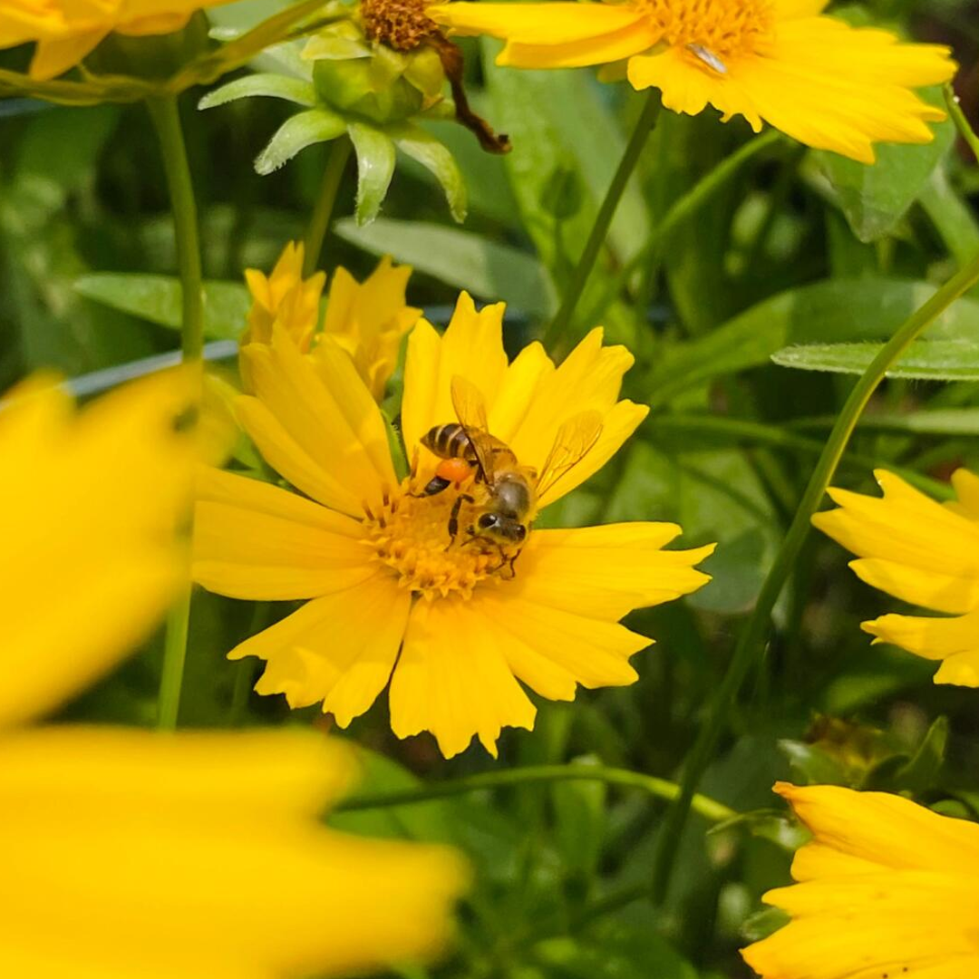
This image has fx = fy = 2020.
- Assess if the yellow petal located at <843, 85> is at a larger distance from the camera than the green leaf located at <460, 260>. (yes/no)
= No.
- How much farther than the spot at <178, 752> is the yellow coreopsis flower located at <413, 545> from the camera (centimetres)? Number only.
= 7.8
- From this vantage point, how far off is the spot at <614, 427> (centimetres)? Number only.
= 17.6
